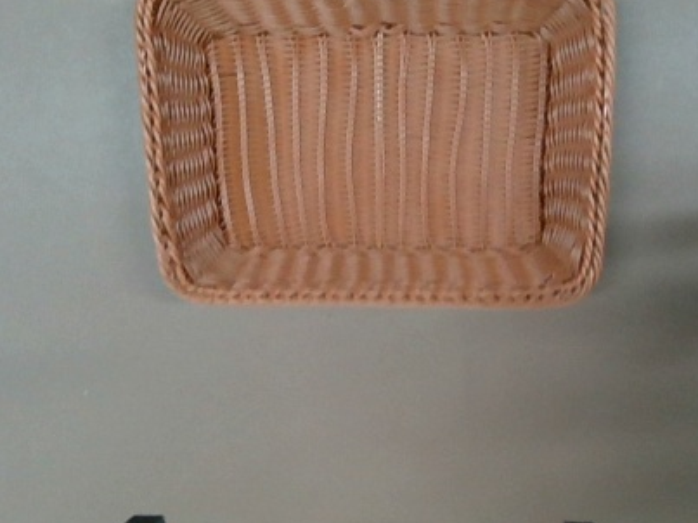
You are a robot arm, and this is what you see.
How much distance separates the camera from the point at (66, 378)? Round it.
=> About 25 inches
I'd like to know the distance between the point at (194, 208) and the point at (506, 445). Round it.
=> About 14 inches
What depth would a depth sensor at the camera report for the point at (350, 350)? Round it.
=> About 24 inches
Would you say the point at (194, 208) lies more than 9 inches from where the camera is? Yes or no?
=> Yes
